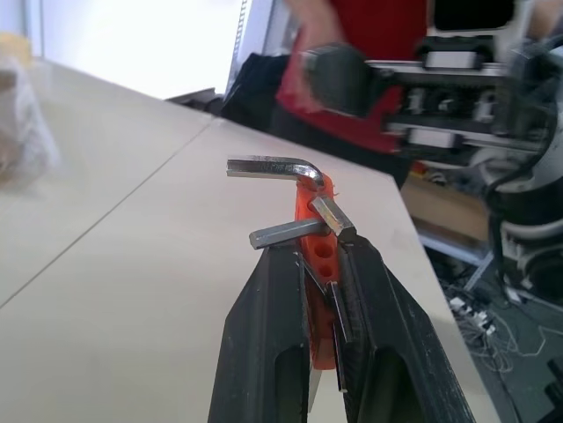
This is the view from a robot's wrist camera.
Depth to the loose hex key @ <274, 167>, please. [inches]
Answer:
Roughly 3.8 inches.
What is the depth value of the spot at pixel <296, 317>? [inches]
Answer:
About 2.4 inches.
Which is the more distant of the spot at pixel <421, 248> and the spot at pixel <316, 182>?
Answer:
The spot at pixel <421, 248> is the farther one.
